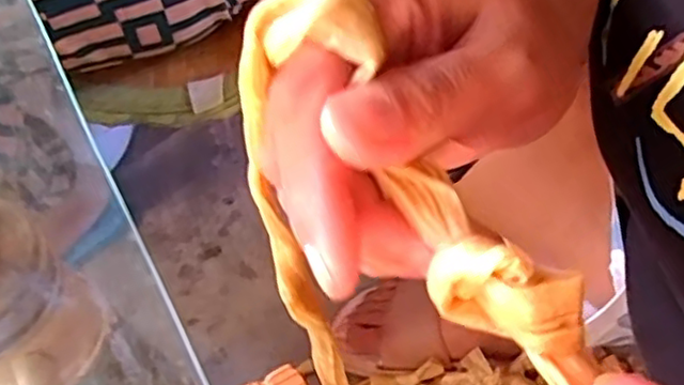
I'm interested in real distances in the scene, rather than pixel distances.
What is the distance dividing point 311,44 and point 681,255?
0.18 metres

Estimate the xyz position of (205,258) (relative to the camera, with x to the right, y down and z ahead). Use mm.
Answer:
(-154, 75, 799)

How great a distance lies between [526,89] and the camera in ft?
0.59

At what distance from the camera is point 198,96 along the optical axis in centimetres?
65.4

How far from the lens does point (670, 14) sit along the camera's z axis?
0.24 meters

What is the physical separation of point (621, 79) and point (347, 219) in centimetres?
16.3

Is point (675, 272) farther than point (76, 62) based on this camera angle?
No

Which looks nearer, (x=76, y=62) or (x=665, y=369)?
(x=665, y=369)

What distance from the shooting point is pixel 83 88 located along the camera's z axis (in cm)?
63.2

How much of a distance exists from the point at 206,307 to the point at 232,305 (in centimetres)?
2.8

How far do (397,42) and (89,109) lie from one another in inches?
20.22

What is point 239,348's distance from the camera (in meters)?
0.75

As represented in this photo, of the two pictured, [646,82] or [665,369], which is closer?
[646,82]

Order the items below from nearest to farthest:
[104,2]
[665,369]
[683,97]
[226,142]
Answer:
[683,97], [665,369], [104,2], [226,142]

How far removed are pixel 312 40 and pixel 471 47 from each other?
0.141ft

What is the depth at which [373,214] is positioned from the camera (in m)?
0.17

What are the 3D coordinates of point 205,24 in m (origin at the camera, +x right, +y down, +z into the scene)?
(-0.116, -0.143, 0.614)

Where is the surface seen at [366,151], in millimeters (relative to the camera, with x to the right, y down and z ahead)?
(5, -9, 152)

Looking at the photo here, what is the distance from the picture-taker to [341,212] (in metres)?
0.15

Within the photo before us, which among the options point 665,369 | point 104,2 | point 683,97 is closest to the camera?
point 683,97

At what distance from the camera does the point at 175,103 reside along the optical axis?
654mm

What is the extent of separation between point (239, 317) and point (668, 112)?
0.59m

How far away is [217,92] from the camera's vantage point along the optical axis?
2.138 ft
